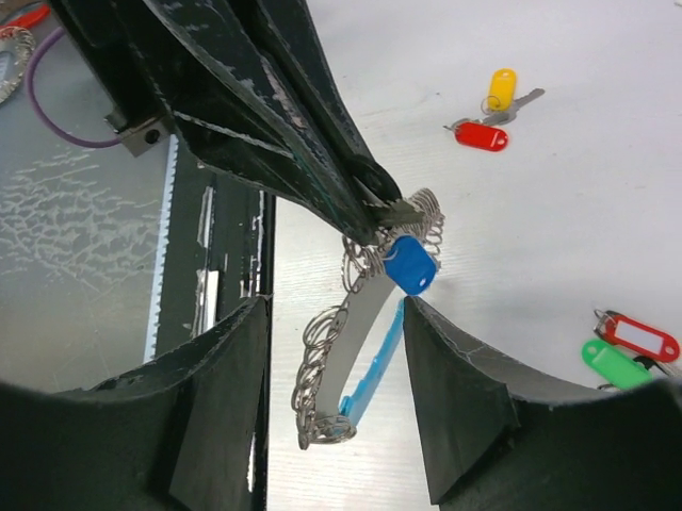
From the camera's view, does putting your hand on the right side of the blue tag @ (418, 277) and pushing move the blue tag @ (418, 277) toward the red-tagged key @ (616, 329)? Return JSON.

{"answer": "no"}

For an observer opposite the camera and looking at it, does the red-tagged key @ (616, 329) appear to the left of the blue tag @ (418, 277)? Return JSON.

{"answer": "yes"}

